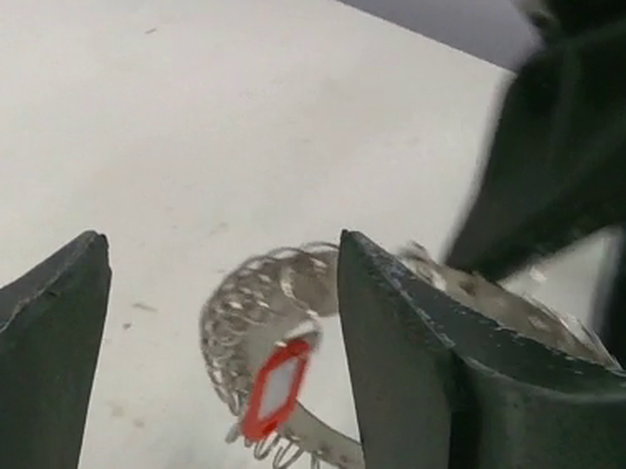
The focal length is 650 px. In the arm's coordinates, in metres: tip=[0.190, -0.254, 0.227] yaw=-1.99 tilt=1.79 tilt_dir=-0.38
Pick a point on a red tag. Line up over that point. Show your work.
Red tag: pixel (278, 382)
Where the gripper would land: below the picture
Gap right in the picture ≈ 0.031 m
Gap up in the picture ≈ 0.026 m
Picture right, in the arm's axes = (cos(yaw), sin(yaw)) = (cos(-1.99), sin(-1.99)) = (-0.407, -0.913)
Picture up, in the arm's axes = (-sin(yaw), cos(yaw)) = (0.913, -0.407)
Move = gap right × picture right + gap up × picture up = 0.031 × (-0.407, -0.913) + 0.026 × (0.913, -0.407) = (0.011, -0.039) m
Goal = tip + move = (0.190, -0.254) + (0.011, -0.039) = (0.201, -0.293) m
Length of the move = √(0.011² + (-0.039)²) = 0.041 m
Lined up already (within 0.02 m)? 0.041 ≥ 0.02, so no
